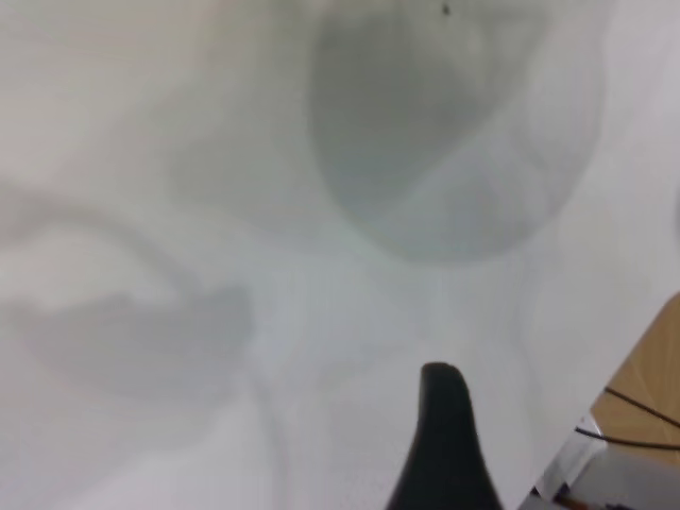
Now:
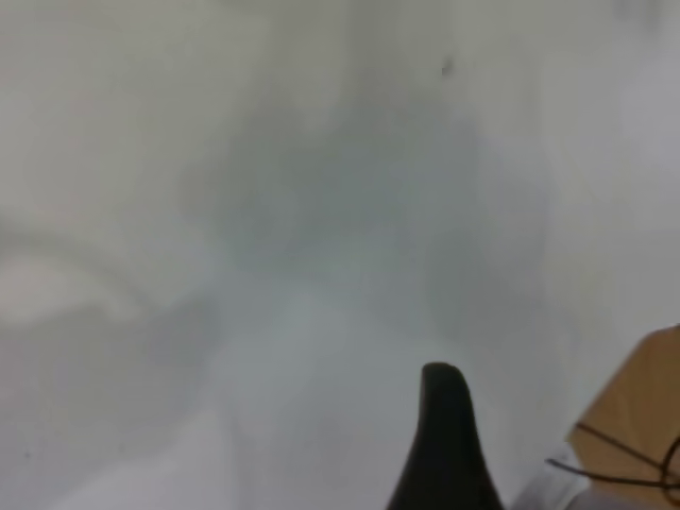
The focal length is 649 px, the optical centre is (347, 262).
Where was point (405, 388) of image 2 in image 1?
[416, 364]
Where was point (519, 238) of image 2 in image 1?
[537, 195]
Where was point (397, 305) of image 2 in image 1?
[406, 274]
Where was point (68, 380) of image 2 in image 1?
[38, 376]
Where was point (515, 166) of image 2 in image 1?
[533, 114]
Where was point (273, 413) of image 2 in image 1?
[273, 399]
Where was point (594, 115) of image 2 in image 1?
[617, 54]
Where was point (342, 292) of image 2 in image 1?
[345, 263]
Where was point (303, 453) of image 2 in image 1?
[307, 439]
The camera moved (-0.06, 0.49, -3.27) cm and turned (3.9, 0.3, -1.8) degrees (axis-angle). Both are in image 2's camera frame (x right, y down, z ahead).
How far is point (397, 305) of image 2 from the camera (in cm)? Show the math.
Same point in image 1: (406, 274)
Lens distortion: small
Without the rotation = (406, 274) rotated by (-3.9, -0.3, 1.8) degrees = (402, 320)
Parallax in y = 320 - 305 = 15 px
Pixels from centre = 320 - 262 = 58 px
Depth = (focal length × move down - pixels from centre × move ahead) / parallax = (649 × 0.49 - 58 × (-3.27)) / 15 = (318.01 - (-189.66)) / 15 = 507.67 / 15 = 33.8 cm
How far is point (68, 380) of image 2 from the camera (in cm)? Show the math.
Same point in image 1: (38, 376)
Lens distortion: small
Without the rotation = (38, 376) rotated by (-3.9, -0.3, 1.8) degrees = (25, 412)
Parallax in x = 25 - 68 = -43 px
Pixels from centre = 25 - 347 = -322 px
Depth = (focal length × move right - pixels from centre × move ahead) / parallax = (649 × (-0.06) - (-322) × (-3.27)) / (-43) = (-38.94 - 1052.94) / (-43) = -1091.88 / (-43) = 25.4 cm
